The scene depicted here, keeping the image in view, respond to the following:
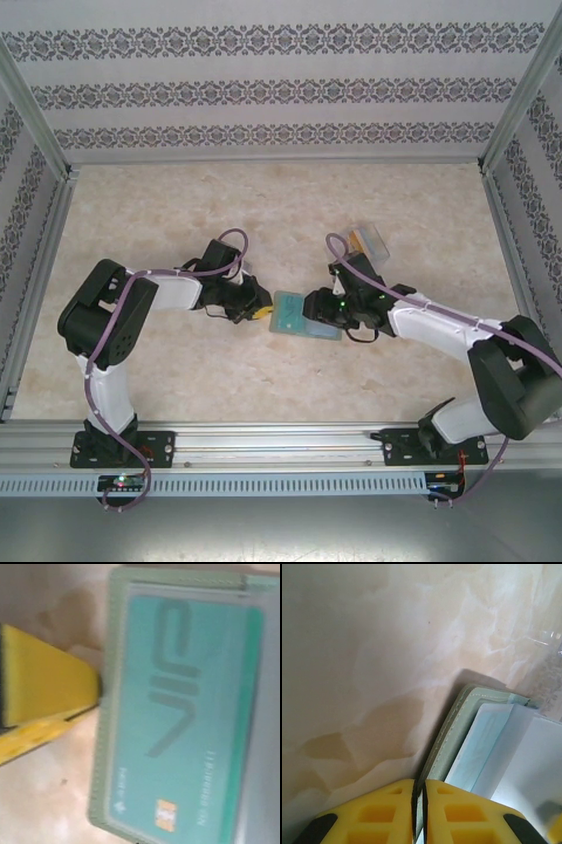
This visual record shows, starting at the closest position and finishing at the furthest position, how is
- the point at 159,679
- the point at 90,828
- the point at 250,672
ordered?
the point at 250,672, the point at 159,679, the point at 90,828

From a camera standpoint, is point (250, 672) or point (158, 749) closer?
point (250, 672)

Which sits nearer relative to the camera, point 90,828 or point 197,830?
point 197,830

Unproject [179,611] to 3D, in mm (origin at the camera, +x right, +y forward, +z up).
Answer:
(13, 146, 31)

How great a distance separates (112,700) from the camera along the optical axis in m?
0.173

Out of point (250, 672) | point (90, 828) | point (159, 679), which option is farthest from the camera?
point (90, 828)

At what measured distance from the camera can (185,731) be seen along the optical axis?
14.9 centimetres

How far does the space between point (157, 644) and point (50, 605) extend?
0.073 m

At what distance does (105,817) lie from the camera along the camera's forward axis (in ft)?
0.594

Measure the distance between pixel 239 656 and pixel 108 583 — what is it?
7.2cm

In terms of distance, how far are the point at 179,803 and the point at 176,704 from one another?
0.035m

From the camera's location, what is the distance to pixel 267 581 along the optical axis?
0.131 metres

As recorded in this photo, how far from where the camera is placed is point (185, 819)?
0.153 metres

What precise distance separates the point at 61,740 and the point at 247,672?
0.107m

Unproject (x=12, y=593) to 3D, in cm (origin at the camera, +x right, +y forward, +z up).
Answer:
(-6.0, 22.4, 5.4)

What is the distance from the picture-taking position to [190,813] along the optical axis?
5.96 inches

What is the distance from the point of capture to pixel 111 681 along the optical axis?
17.4 centimetres

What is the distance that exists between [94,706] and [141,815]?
48 mm

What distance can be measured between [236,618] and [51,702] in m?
0.071

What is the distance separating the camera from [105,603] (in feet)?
0.599

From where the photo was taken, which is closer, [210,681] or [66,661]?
[210,681]

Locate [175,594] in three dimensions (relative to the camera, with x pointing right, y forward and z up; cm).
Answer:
(1.2, 15.0, 3.7)

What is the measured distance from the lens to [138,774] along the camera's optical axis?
0.542 feet
